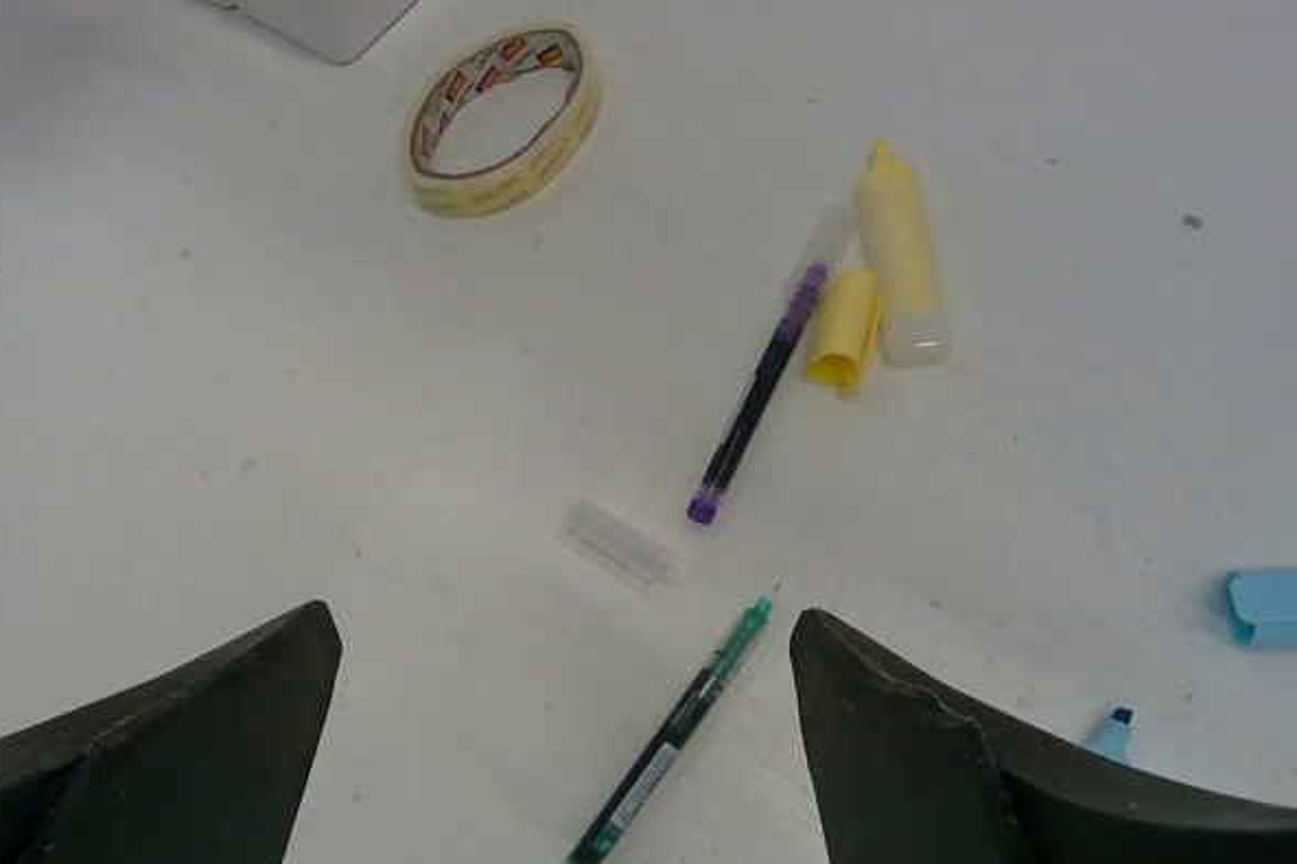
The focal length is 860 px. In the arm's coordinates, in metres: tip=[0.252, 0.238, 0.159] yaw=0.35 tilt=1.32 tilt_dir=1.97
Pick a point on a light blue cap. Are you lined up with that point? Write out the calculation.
Light blue cap: at (1260, 598)
Spot straight below the gripper: (654, 764)
Error right in the picture ≈ 0.182 m
Error up in the picture ≈ 0.041 m
Picture right, in the arm's axes = (cos(yaw), sin(yaw)) = (cos(0.35), sin(0.35)) = (0.939, 0.343)
Picture up, in the arm's axes = (-sin(yaw), cos(yaw)) = (-0.343, 0.939)
Move = error right × picture right + error up × picture up = 0.182 × (0.939, 0.343) + 0.041 × (-0.343, 0.939) = (0.157, 0.101) m
New position = tip + move = (0.252, 0.238) + (0.157, 0.101) = (0.409, 0.339) m
Length of the move = √(0.157² + 0.101²) = 0.187 m
Lined up (within 0.02 m)? 0.187 ≥ 0.02, so no
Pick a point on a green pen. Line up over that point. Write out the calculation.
Green pen: at (613, 819)
Spot straight below the gripper: (654, 764)
Error right in the picture ≈ -0.013 m
Error up in the picture ≈ -0.016 m
Picture right, in the arm's axes = (cos(yaw), sin(yaw)) = (cos(0.35), sin(0.35)) = (0.939, 0.343)
Picture up, in the arm's axes = (-sin(yaw), cos(yaw)) = (-0.343, 0.939)
Move = error right × picture right + error up × picture up = -0.013 × (0.939, 0.343) + (-0.016) × (-0.343, 0.939) = (-0.007, -0.019) m
New position = tip + move = (0.252, 0.238) + (-0.007, -0.019) = (0.245, 0.219) m
Length of the move = √((-0.007)² + (-0.019)²) = 0.02025 m
Already lined up (within 0.02 m)? 0.02025 ≥ 0.02, so no
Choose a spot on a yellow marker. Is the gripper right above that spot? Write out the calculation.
Yellow marker: at (891, 200)
Spot straight below the gripper: (654, 764)
Error right in the picture ≈ 0.098 m
Error up in the picture ≈ 0.207 m
Picture right, in the arm's axes = (cos(yaw), sin(yaw)) = (cos(0.35), sin(0.35)) = (0.939, 0.343)
Picture up, in the arm's axes = (-sin(yaw), cos(yaw)) = (-0.343, 0.939)
Move = error right × picture right + error up × picture up = 0.098 × (0.939, 0.343) + 0.207 × (-0.343, 0.939) = (0.021, 0.228) m
New position = tip + move = (0.252, 0.238) + (0.021, 0.228) = (0.273, 0.466) m
Length of the move = √(0.021² + 0.228²) = 0.229 m
Lined up (within 0.02 m)? 0.229 ≥ 0.02, so no
